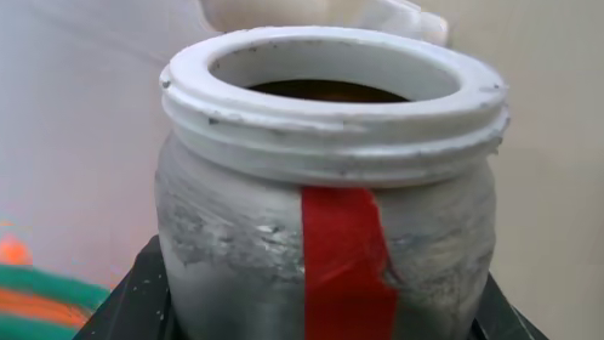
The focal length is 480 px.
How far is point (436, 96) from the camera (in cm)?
6.5
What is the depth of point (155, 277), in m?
0.070
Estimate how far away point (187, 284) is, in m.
0.061
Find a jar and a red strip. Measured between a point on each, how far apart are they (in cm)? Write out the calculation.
Jar: pixel (326, 221), depth: about 5.4 cm
Red strip: pixel (334, 245), depth: about 5.4 cm
Gap across the image: about 0.3 cm
Depth gap = 5.4 - 5.4 = 0.0 cm
Distance = sqrt(gap across the image^2 + depth gap^2) = sqrt(0.3^2 + 0.0^2) = 0.3 cm
